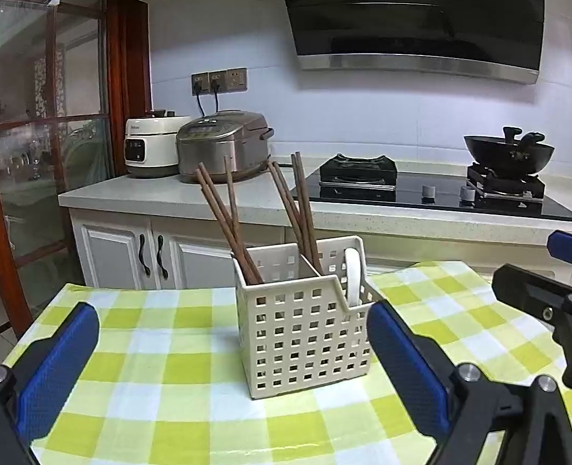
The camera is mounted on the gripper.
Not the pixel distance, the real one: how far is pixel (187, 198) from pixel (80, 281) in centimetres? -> 83.8 centimeters
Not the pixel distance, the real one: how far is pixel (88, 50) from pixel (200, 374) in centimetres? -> 143.3 centimeters
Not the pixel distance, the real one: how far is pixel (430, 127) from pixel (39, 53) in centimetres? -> 151.6 centimeters
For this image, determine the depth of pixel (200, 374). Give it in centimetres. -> 35.8 centimeters
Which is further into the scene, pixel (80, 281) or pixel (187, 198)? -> pixel (80, 281)
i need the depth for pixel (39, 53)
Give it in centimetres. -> 83.6 centimeters
